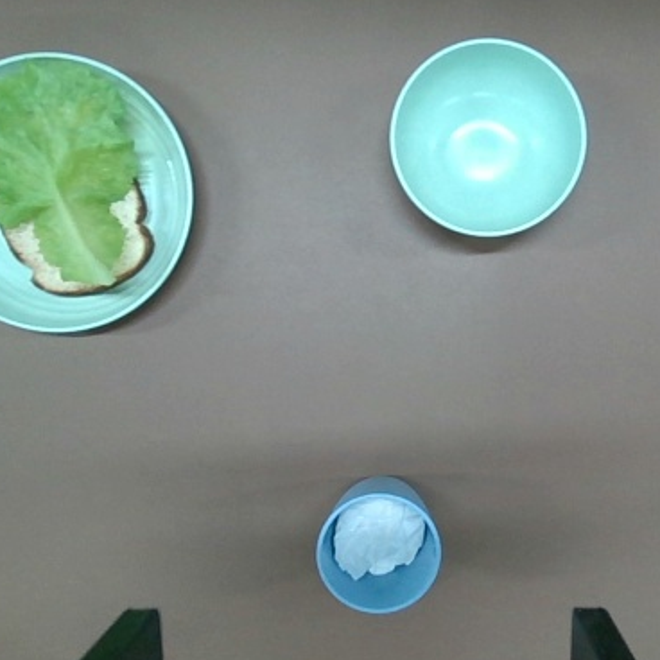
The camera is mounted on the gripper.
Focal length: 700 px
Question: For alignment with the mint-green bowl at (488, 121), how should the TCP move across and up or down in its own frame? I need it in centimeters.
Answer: right: 6.6 centimeters; up: 20.8 centimeters

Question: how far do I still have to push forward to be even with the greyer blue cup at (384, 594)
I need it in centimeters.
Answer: 30.2 centimeters

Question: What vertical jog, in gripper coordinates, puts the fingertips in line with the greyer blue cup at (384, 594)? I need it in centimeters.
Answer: down: 12.5 centimeters

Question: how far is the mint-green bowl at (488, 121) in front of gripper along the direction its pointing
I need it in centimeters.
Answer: 36.8 centimeters

